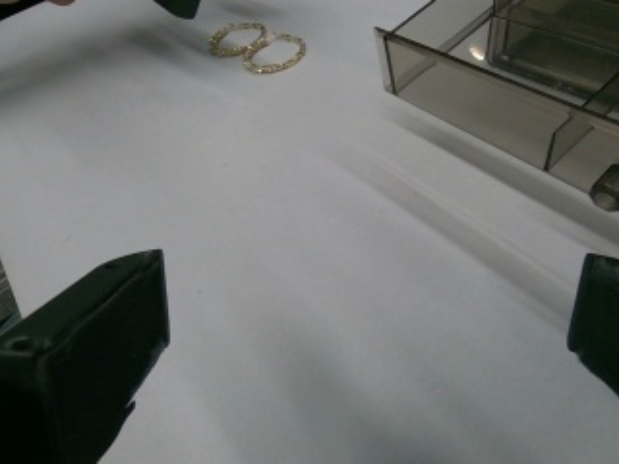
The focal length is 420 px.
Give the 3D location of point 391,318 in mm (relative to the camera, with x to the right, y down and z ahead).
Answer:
(30, 31, 152)

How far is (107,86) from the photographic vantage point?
1.044 feet

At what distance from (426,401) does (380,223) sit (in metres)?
0.075

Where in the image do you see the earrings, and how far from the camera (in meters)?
[248,51], 0.299 meters

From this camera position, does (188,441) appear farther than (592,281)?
Yes

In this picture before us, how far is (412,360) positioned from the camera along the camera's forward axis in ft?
0.463

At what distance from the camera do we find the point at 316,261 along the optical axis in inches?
6.91

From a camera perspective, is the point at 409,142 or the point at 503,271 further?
the point at 409,142

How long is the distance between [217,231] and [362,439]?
0.113 meters

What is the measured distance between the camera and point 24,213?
0.245 meters

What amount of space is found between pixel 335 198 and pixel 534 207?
84 mm

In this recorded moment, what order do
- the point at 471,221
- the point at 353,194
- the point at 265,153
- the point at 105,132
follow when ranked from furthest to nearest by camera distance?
the point at 105,132, the point at 265,153, the point at 353,194, the point at 471,221

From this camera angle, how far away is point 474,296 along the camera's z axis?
149 millimetres

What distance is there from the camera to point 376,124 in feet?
0.717

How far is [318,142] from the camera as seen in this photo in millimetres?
221

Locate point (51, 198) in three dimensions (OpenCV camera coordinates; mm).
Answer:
(-150, -20, 249)

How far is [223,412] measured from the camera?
146mm

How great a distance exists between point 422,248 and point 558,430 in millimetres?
75
